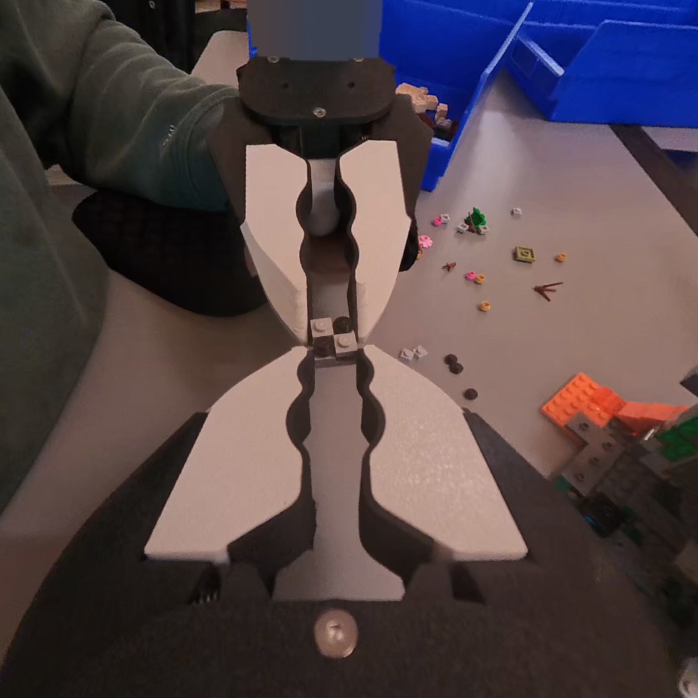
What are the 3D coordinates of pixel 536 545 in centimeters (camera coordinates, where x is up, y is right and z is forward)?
(-3.5, 3.3, 6.3)

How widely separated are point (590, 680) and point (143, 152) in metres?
0.351

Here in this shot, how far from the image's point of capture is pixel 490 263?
33.2cm

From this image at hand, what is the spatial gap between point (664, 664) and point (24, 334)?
10.38 inches

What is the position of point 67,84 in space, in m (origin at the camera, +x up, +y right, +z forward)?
(0.195, -0.210, 0.282)

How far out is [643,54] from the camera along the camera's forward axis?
46.1 centimetres

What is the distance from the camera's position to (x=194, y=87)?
0.902 feet

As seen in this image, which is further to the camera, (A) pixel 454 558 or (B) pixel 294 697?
(A) pixel 454 558

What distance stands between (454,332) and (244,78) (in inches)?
7.78

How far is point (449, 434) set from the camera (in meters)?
0.087

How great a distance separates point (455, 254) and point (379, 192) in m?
0.193

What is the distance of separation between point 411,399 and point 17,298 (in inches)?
8.49

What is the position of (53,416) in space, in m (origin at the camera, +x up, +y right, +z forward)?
(-0.040, -0.171, 0.203)

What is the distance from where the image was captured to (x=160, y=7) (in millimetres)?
988

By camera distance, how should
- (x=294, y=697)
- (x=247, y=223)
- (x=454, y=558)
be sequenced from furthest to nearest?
(x=247, y=223) → (x=454, y=558) → (x=294, y=697)

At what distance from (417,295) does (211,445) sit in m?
0.242

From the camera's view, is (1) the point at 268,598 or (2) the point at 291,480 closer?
(1) the point at 268,598

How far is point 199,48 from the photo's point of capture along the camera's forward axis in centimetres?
108.6

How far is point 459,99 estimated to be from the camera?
1.744 ft

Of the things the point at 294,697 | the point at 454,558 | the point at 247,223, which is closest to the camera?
the point at 294,697

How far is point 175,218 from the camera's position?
29.6 centimetres

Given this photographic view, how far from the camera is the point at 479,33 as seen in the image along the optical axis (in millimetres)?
501
